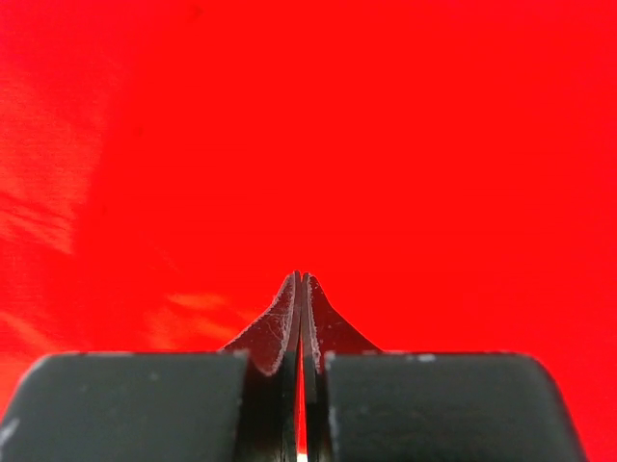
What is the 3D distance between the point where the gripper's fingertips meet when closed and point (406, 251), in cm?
6.5

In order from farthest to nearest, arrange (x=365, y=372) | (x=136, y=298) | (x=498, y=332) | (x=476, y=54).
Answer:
(x=136, y=298) > (x=498, y=332) > (x=476, y=54) > (x=365, y=372)

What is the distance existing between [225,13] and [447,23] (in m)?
0.101

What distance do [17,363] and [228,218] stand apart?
17.0 cm

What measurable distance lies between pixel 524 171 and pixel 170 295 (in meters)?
0.192

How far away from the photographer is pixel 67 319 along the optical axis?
0.724 feet

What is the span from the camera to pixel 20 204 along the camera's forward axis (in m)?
0.209

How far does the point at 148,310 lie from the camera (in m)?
0.212

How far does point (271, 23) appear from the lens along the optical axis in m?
0.173

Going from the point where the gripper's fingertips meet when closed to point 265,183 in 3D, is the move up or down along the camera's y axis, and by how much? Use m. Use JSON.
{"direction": "up", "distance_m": 0.045}

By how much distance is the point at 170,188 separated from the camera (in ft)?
0.643

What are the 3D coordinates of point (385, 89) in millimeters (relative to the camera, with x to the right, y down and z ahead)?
(36, -66, 173)

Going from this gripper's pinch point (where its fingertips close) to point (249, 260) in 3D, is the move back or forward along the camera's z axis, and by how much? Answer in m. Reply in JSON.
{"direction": "forward", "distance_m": 0.050}

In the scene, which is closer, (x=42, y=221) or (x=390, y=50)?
(x=390, y=50)

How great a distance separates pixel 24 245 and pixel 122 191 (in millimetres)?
72

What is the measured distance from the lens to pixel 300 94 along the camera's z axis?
178 mm

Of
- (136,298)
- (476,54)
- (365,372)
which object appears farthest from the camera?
(136,298)

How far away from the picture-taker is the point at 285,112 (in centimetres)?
18.1

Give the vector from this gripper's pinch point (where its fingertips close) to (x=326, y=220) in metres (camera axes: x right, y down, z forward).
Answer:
(0.012, -0.026, 0.041)

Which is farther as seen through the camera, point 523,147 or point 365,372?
point 523,147

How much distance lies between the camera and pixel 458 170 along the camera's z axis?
6.97 inches

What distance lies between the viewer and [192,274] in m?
0.205

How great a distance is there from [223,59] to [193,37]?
0.69 inches

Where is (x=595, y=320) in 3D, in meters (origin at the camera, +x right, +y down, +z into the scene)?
(0.142, 0.043, 0.184)

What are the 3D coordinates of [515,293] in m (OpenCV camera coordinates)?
(0.104, 0.030, 0.186)

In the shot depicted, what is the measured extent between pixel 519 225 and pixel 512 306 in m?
0.041

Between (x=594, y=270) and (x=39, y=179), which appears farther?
(x=39, y=179)
